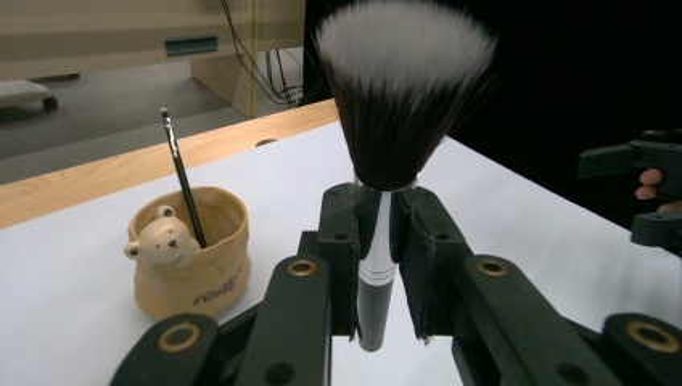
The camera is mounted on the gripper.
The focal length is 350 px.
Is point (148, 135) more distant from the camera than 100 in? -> No.
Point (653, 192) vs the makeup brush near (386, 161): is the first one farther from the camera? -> Yes.
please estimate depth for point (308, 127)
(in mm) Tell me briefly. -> The distance from the camera to point (308, 127) is 571 mm.
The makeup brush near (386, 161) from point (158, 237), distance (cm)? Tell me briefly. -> Straight-line distance, the makeup brush near (386, 161) to point (158, 237): 16.9 cm.
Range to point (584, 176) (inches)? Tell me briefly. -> The z-distance from the camera to point (584, 176) is 12.7 in.
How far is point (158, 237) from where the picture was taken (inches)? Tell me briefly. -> The distance between the lens and point (158, 237) is 7.8 in.
